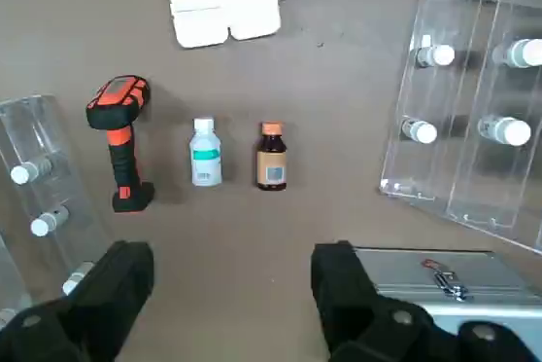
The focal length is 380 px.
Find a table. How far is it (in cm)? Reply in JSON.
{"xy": [234, 226], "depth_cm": 61.0}
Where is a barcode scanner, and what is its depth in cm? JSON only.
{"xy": [121, 144], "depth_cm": 51.5}
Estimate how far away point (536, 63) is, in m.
0.432
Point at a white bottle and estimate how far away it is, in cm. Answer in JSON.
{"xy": [205, 154], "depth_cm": 54.8}
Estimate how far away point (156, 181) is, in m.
0.603
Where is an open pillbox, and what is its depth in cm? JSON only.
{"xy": [224, 1], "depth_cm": 53.6}
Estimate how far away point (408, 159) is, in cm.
58.1
